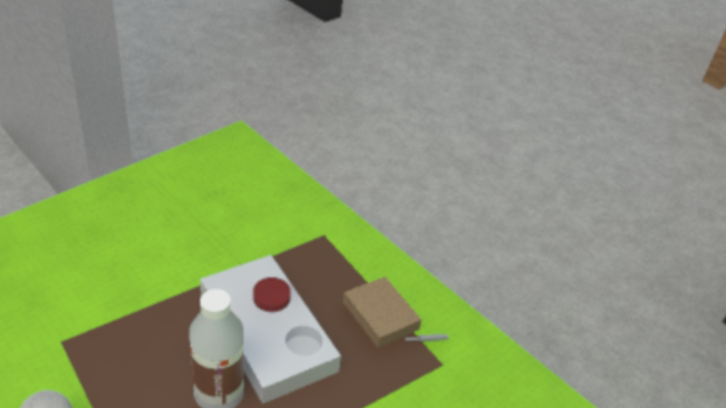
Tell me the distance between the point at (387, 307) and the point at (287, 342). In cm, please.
13.5 cm
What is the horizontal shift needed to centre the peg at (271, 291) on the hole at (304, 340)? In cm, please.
7.6 cm
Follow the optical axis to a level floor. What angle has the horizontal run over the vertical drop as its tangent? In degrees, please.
49°
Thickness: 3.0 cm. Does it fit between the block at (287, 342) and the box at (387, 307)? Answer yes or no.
yes
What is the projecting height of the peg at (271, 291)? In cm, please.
1.2 cm
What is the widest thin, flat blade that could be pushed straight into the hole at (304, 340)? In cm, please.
4.4 cm
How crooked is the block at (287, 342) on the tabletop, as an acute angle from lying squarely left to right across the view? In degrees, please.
58°
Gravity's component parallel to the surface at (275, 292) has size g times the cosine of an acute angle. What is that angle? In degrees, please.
90°
